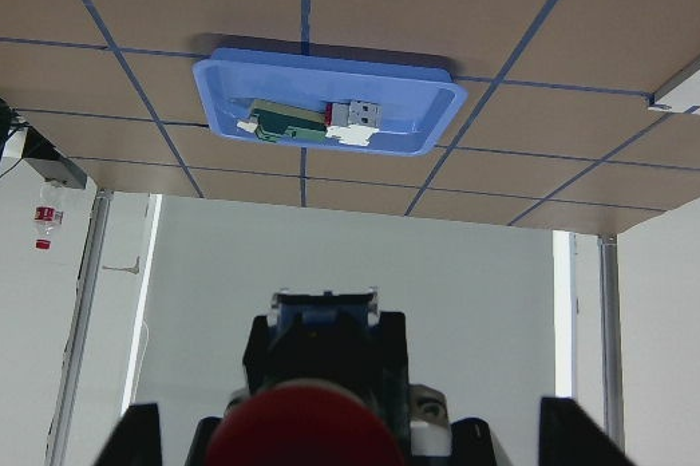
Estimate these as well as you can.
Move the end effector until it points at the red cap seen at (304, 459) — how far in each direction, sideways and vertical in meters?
Left by 0.011 m, down by 0.010 m

